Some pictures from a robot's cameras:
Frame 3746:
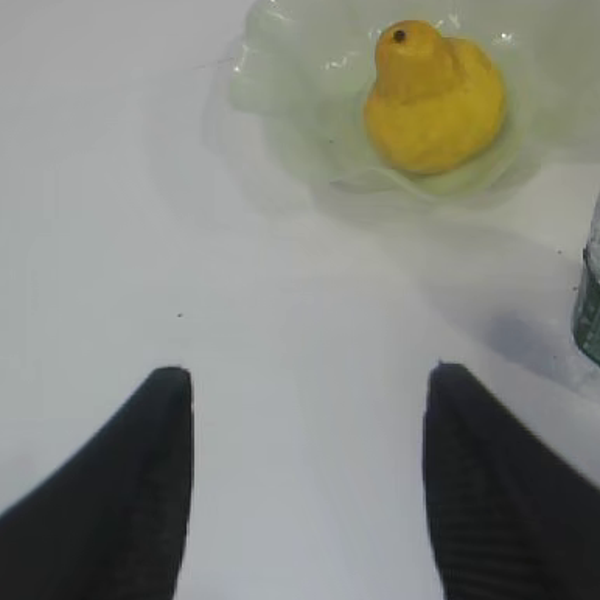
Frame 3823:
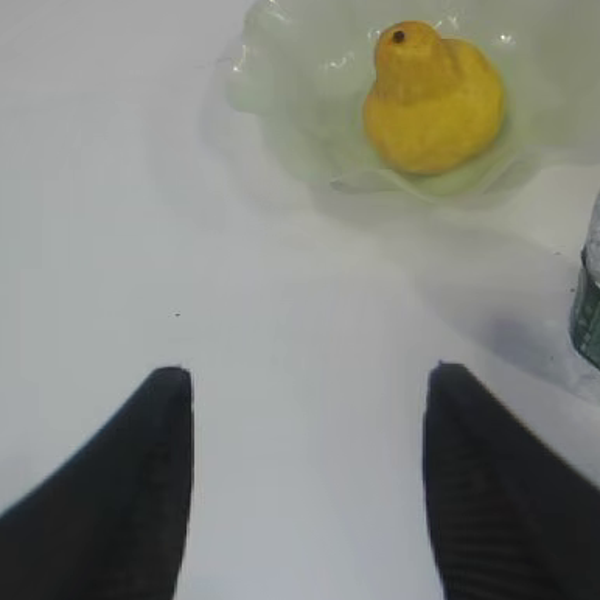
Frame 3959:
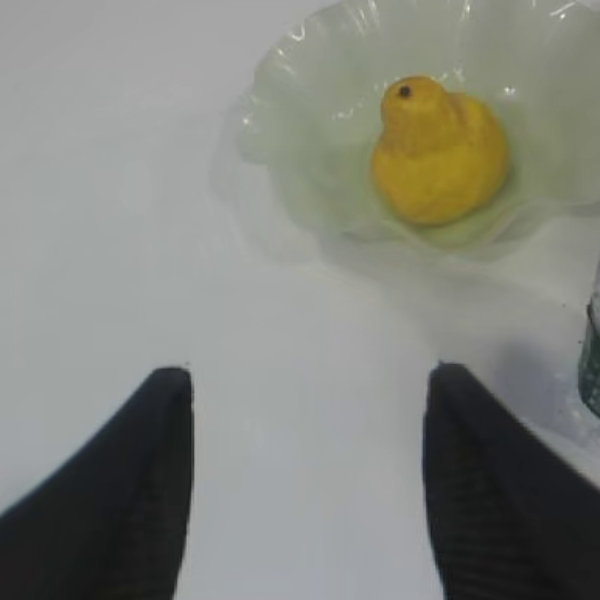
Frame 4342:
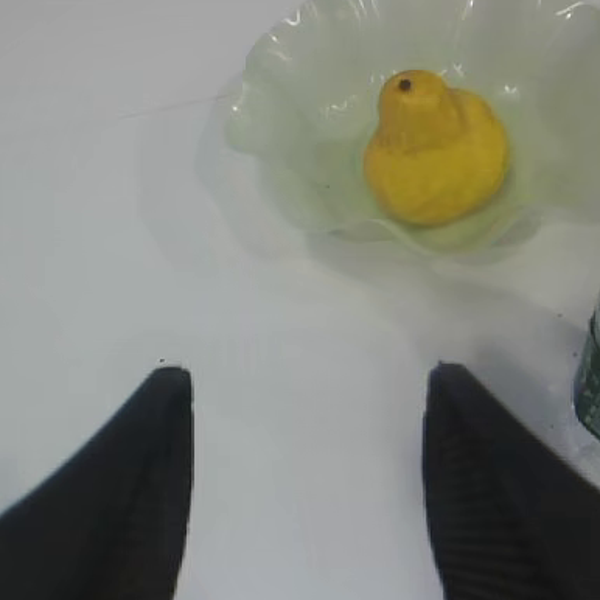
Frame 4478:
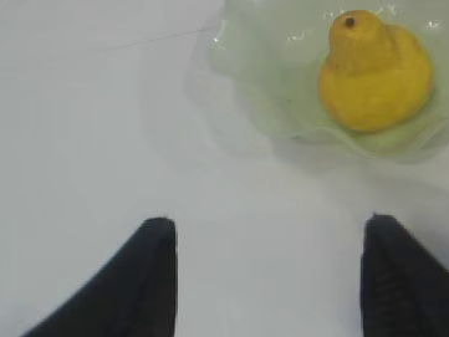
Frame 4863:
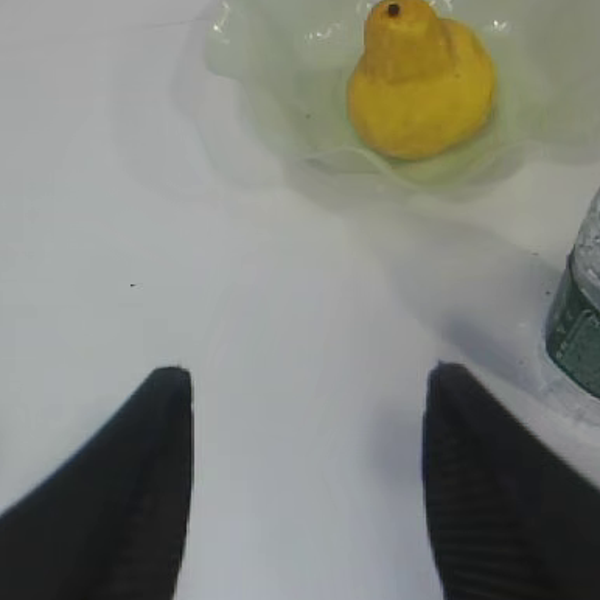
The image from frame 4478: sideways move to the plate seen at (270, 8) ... Right: 0.5 centimeters.
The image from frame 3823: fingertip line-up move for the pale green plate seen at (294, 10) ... Left: 0.4 centimeters / up: 2.5 centimeters.
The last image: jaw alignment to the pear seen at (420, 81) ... Right: 5.6 centimeters / up: 0.4 centimeters.
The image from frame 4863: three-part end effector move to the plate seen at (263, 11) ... Left: 2.2 centimeters / up: 2.7 centimeters / forward: 34.4 centimeters.
